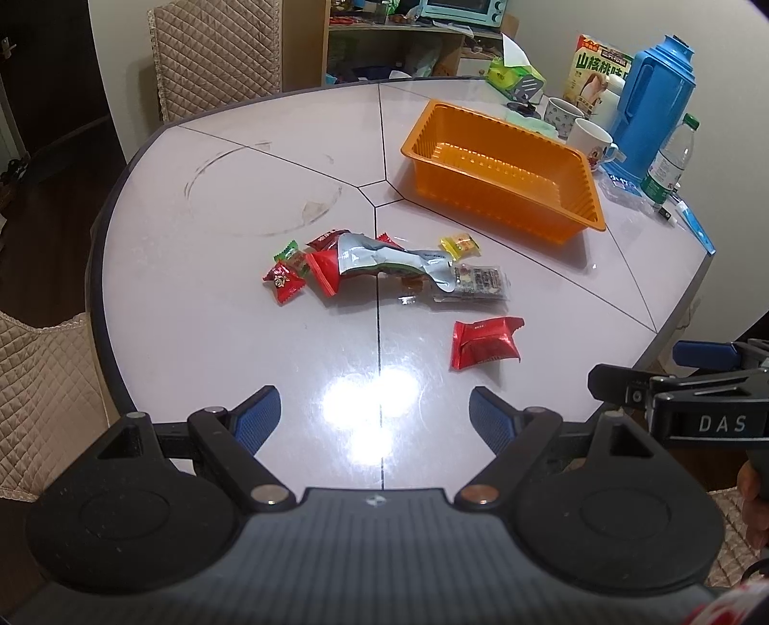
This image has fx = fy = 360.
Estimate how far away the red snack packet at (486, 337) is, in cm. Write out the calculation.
True size ≈ 3.6 cm
Endpoints: (484, 320), (489, 360)
Apparent size = √((489 - 484)² + (360 - 320)²) = 40 px
Distance from the camera = focal length · true size / apparent size = 360 · 3.6 / 40 = 32.4 cm
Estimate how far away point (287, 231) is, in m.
0.393
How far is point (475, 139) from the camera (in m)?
0.524
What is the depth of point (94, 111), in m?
1.581
